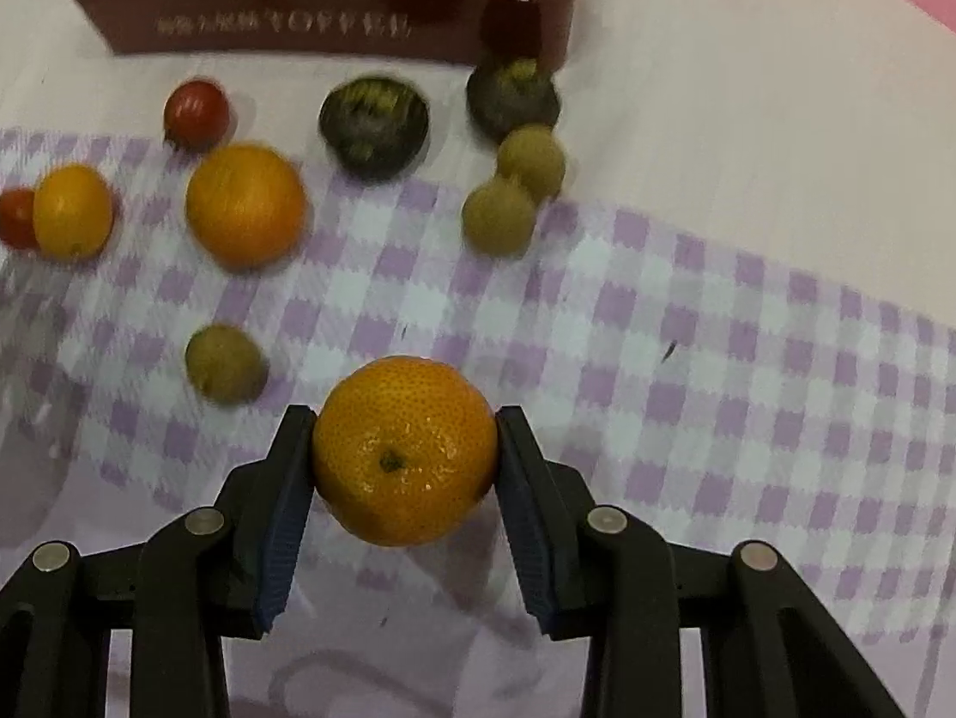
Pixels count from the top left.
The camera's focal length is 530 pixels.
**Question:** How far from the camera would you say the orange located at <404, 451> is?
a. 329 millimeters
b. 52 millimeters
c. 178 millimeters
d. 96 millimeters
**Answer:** d

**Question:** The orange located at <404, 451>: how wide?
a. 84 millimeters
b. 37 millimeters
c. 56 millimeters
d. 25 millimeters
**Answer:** b

